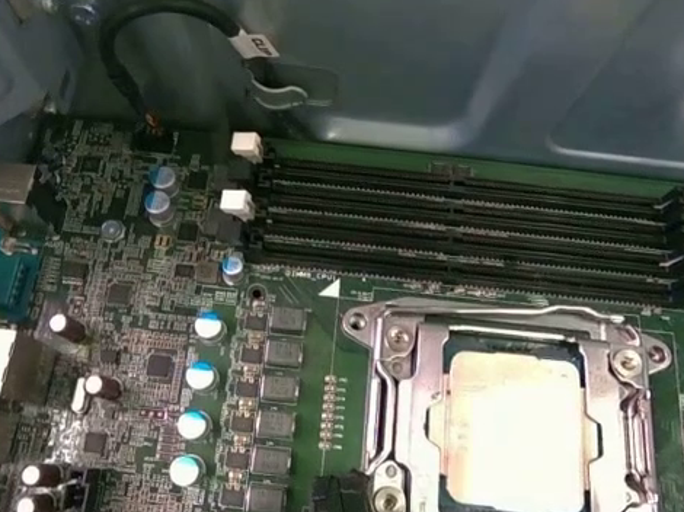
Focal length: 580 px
Relative to the camera, the metal socket bracket located at (386, 406) sits at a depth of 0.169 meters.
distance from the metal socket bracket located at (386, 406) to the cpu located at (517, 428) is roughly 0.038 meters
The point at (200, 216) and the point at (443, 88) are 0.087 meters apart.
The point at (200, 216) appears at a camera distance of 0.190 meters.
The depth of the cpu located at (517, 428) is 0.167 meters.
The depth of the point at (668, 448) is 0.177 meters.
Along the camera's viewing axis, the point at (121, 31) is 0.156 meters out.
The camera is separated from the point at (268, 202) by 0.189 meters.
